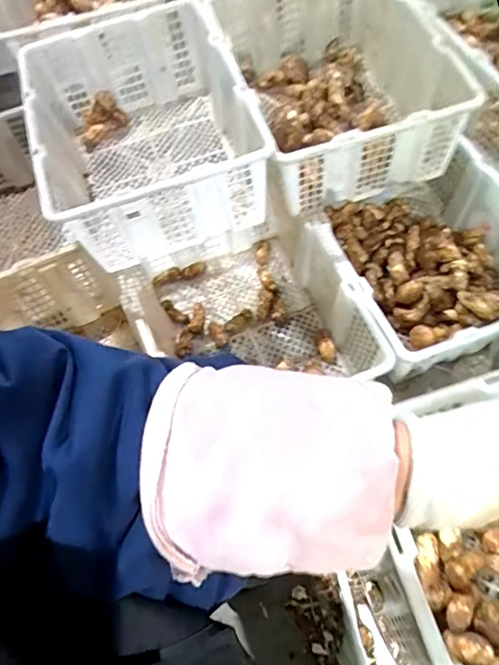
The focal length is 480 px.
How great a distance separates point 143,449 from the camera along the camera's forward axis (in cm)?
25.9

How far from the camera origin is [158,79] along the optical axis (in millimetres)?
1011

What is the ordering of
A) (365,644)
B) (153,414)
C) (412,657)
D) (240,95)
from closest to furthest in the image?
(153,414) < (412,657) < (365,644) < (240,95)

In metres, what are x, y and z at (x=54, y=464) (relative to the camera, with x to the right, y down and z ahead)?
(-0.099, 0.068, 0.249)

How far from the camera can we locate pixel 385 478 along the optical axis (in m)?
0.24

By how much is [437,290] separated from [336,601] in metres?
0.56

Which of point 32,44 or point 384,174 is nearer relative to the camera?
point 384,174

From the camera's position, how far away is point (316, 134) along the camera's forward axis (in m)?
0.91

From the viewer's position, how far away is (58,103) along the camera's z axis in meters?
1.15

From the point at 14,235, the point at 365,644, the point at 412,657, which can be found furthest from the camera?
the point at 14,235

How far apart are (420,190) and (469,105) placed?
0.39m

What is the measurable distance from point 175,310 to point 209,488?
30.30 inches

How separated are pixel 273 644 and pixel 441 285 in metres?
0.67

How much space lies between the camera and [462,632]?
0.46m

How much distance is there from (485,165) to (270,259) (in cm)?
46.2

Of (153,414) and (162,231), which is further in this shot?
(162,231)

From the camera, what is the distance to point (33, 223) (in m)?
1.16

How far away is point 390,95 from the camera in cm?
101.3

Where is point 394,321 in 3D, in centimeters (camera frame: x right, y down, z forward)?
(28.2, -2.0, 92.2)

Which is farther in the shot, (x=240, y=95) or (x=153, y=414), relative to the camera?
(x=240, y=95)

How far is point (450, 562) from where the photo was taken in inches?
19.81

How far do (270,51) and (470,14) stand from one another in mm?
439

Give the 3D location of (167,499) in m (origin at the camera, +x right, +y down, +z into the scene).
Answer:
(-0.043, 0.088, 0.251)
